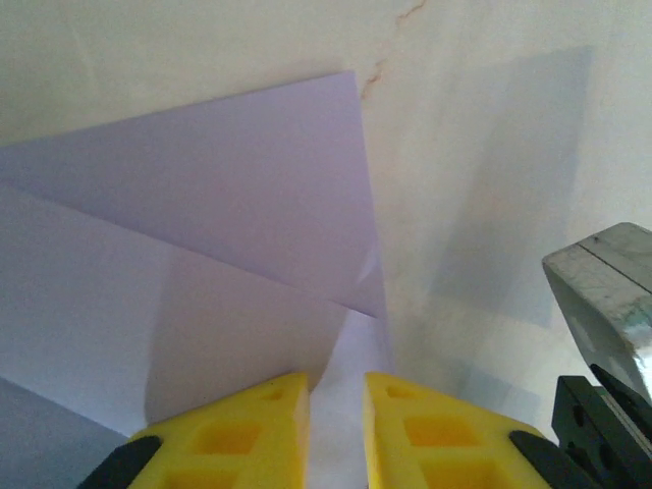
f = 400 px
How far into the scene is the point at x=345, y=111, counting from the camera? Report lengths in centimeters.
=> roughly 8.7cm
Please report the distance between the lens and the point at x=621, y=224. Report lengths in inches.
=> roughly 3.9in
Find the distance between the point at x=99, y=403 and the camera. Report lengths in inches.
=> roughly 2.5in
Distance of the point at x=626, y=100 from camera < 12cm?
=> no
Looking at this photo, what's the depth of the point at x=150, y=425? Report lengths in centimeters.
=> roughly 7.0cm
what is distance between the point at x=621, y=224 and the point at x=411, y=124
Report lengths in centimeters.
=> roughly 5.8cm
